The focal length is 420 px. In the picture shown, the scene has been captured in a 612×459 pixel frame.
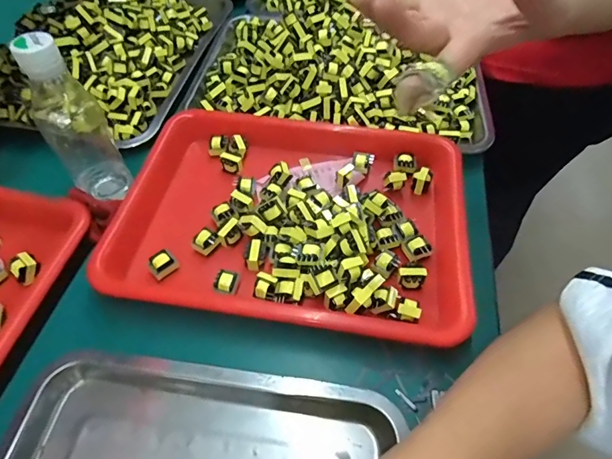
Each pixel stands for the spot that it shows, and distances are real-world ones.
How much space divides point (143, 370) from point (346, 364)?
0.167 meters

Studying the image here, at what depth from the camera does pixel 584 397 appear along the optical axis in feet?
0.933

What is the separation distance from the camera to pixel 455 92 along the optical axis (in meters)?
0.562

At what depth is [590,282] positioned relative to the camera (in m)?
0.306

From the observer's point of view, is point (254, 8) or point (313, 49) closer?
point (313, 49)

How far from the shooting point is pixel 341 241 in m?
0.384

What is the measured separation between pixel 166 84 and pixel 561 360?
0.536 m

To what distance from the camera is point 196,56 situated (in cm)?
60.3

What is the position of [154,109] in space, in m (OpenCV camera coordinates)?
(-0.195, -0.156, 0.534)

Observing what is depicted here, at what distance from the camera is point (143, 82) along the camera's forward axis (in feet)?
1.741

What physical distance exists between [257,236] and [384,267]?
0.125 meters

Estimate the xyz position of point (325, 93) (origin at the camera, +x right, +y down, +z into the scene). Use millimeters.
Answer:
(24, -164, 502)

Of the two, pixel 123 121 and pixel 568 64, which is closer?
pixel 123 121

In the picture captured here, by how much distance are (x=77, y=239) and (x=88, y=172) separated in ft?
0.264

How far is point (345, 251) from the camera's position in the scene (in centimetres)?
38.1

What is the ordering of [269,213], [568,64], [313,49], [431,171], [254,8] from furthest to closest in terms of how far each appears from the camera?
[254,8]
[568,64]
[313,49]
[431,171]
[269,213]

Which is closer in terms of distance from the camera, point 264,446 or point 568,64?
point 264,446

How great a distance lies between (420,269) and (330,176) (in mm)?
158

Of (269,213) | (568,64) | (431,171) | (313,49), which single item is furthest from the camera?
(568,64)

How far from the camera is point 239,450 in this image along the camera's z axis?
1.015ft

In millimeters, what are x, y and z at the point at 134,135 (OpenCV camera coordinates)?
(-208, -114, 501)

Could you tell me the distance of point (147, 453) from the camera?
0.310 m

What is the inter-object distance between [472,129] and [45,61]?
1.525 ft
